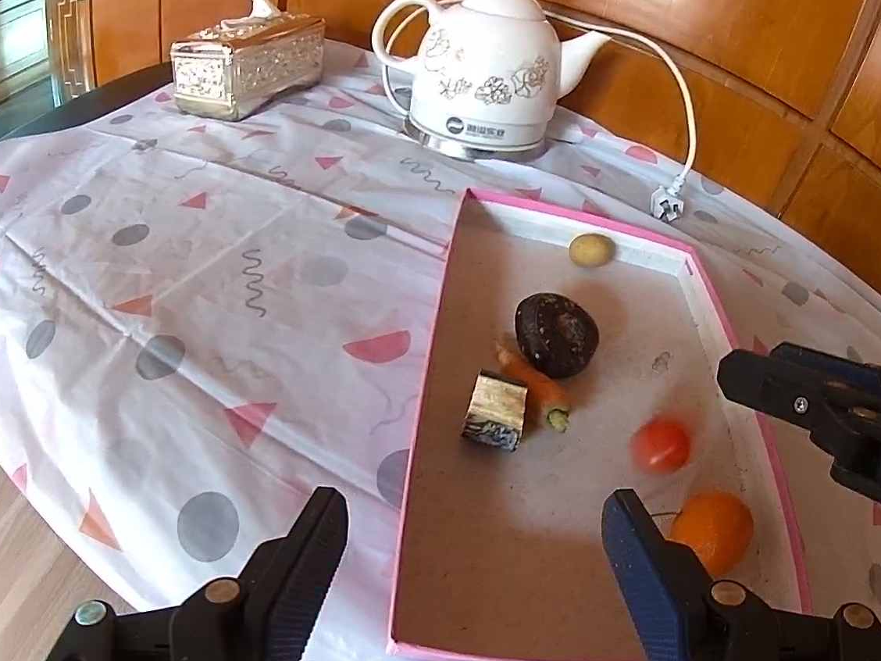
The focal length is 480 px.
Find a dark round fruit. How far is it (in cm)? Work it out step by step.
Position in the image: (556, 336)
Edge pixels: (517, 306), (589, 363)
Size in pixels = sqrt((589 - 517)^2 + (363 - 306)^2) = 92 px
Actual size ≈ 4.9 cm
Depth = focal length * actual size / size in pixels = 480 * 4.9 / 92 = 25.6 cm
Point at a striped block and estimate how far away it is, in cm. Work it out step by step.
Position in the image: (495, 412)
Edge pixels: (487, 445), (508, 378)
Size in pixels = sqrt((508 - 487)^2 + (445 - 378)^2) = 70 px
Actual size ≈ 3.1 cm
Depth = focal length * actual size / size in pixels = 480 * 3.1 / 70 = 21.3 cm
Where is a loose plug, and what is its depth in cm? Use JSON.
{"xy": [665, 203], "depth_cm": 42.4}
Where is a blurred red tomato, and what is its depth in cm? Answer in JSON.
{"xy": [663, 444], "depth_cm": 22.2}
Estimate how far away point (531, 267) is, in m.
0.326
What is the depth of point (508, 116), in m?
0.407
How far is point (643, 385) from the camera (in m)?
0.273
